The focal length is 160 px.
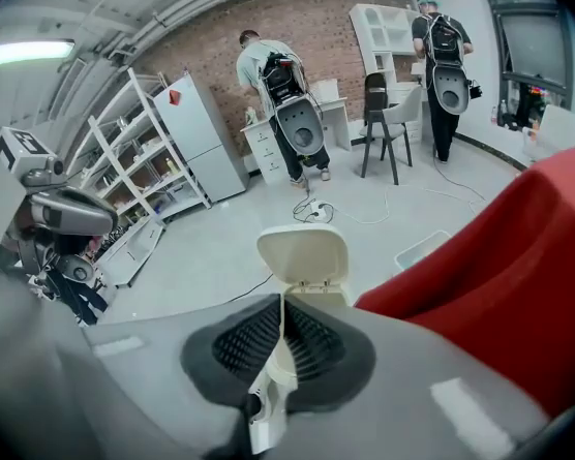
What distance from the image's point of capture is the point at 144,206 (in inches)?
69.85

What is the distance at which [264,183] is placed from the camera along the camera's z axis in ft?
6.496

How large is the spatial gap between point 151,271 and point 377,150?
313.5 cm

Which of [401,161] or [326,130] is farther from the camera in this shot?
[326,130]

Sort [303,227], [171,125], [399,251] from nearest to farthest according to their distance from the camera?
[303,227]
[399,251]
[171,125]

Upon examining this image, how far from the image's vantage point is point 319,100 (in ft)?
4.247

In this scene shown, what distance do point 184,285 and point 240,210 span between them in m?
0.942

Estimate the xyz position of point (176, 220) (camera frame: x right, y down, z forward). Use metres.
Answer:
(-1.708, -0.121, 2.081)

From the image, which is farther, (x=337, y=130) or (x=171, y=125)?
(x=337, y=130)

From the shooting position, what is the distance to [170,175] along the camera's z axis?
1674 mm

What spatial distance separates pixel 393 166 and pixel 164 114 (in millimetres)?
2325

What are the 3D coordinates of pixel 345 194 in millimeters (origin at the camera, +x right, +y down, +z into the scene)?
(520, -307, 1314)

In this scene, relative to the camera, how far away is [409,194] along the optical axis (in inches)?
42.21

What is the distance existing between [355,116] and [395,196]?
1.572 meters

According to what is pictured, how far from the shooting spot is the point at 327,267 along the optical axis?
1.138ft

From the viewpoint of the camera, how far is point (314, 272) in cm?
38.1

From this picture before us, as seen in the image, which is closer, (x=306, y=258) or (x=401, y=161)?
(x=306, y=258)

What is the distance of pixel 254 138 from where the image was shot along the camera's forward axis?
1520 mm

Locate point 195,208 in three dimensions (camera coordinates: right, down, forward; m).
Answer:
(-1.393, -0.317, 2.140)

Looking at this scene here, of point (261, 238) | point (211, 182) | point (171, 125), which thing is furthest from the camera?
point (211, 182)

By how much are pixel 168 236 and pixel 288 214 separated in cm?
171.9

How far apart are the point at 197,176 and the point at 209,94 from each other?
106.4 cm

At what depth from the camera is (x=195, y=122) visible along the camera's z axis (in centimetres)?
128.1
